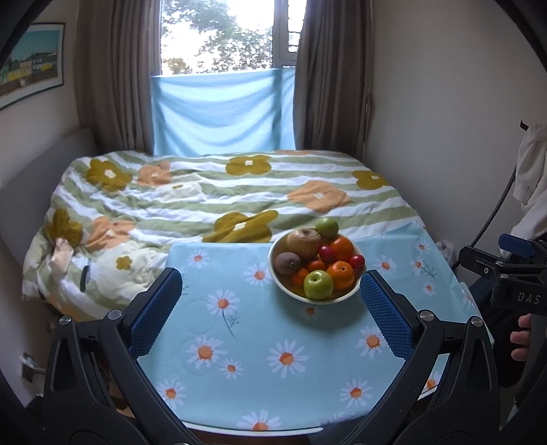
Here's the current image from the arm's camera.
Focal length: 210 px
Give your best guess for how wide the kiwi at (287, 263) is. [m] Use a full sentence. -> A gripper closing on the kiwi at (287, 263) needs an opening of about 0.051 m.
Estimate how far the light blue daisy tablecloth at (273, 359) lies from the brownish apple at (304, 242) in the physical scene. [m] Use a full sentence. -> As the crow flies, the brownish apple at (304, 242) to the light blue daisy tablecloth at (273, 359) is 0.225 m.
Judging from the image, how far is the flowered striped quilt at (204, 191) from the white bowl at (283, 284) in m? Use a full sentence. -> The 3D distance between the flowered striped quilt at (204, 191) and the white bowl at (283, 284) comes to 0.746 m.
